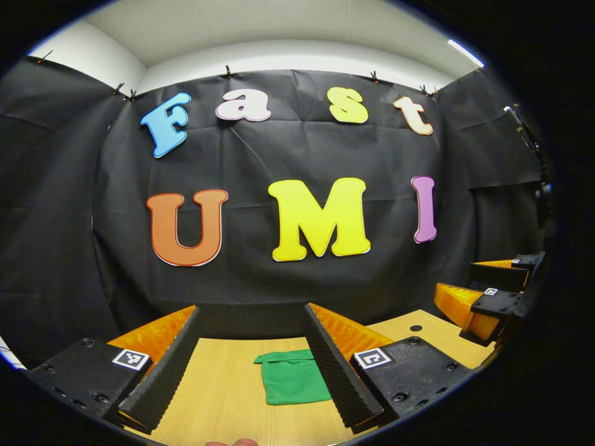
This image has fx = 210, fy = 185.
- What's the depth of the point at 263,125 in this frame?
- 26.4 inches
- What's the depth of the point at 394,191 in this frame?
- 27.1 inches
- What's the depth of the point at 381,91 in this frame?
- 29.2 inches
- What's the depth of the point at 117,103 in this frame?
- 21.7 inches
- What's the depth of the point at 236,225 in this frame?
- 24.4 inches
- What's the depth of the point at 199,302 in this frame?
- 22.3 inches
